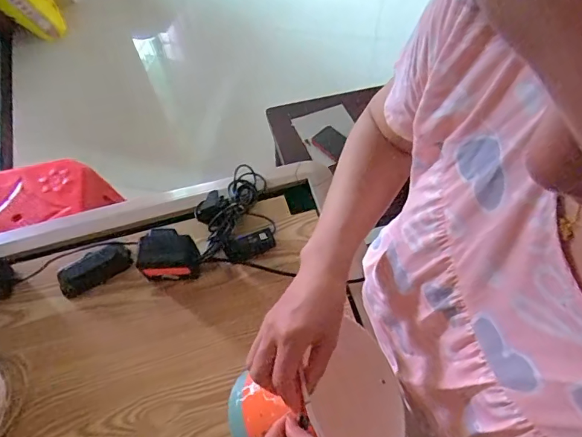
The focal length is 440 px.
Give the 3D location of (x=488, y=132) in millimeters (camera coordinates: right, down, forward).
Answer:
(130, -57, 289)

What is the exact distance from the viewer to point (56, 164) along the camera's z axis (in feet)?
3.159

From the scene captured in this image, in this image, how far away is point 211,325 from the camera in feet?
2.069

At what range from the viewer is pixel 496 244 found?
29.7cm

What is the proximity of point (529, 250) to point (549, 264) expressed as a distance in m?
0.015

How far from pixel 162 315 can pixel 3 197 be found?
568 mm

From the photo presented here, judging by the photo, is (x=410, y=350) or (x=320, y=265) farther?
(x=410, y=350)

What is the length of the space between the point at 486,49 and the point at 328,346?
0.270 metres

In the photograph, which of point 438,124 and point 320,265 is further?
point 320,265

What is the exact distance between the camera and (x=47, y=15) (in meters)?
1.944

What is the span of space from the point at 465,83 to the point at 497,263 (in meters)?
0.124

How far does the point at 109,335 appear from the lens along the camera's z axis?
0.630 meters

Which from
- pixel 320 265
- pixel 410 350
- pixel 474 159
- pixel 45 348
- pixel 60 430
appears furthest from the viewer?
pixel 45 348

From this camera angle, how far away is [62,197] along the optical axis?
3.114 ft

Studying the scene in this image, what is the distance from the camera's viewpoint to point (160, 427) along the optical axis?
567mm

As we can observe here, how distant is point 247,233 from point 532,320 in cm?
45.1

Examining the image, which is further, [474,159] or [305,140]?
[305,140]

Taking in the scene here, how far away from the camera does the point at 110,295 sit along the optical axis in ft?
2.150

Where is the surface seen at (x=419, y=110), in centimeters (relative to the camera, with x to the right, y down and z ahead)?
(9.9, -8.3, 33.8)

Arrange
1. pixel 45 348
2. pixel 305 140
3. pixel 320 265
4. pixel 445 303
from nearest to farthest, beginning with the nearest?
pixel 445 303 < pixel 320 265 < pixel 45 348 < pixel 305 140

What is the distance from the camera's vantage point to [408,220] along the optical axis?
37.0 cm

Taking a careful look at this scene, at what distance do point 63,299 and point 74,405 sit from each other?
0.152 metres

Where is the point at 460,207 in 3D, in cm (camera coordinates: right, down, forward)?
(12.3, -0.8, 31.9)
